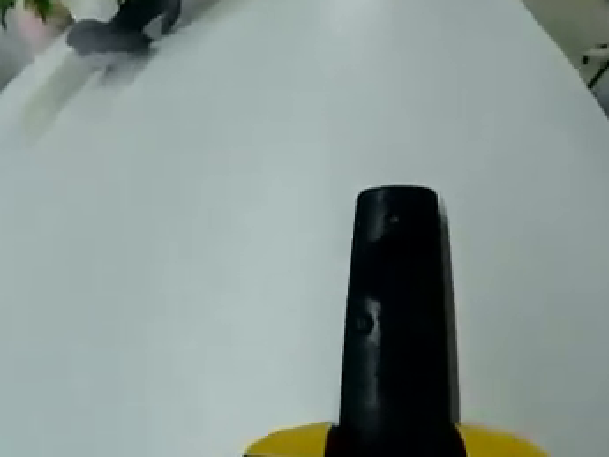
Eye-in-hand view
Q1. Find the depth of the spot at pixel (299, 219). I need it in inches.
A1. About 7.4 inches.

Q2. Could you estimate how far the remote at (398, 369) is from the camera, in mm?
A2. About 117 millimetres.

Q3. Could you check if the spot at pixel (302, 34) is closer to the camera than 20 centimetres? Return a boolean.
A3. False

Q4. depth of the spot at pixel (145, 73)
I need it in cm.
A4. About 36.2 centimetres.

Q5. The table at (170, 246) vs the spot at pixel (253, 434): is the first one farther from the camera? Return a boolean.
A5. True

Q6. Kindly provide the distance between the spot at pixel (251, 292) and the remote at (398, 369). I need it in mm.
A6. About 78 millimetres.

